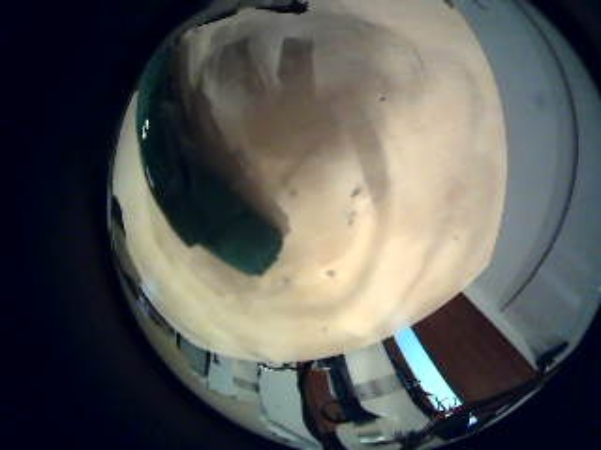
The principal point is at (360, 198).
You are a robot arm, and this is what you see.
From where the picture was taken, point 265,180 is about 7 cm away.
Point 370,169 is at a depth of 8 cm.
Point 406,312 has a depth from the camera of 17 cm.
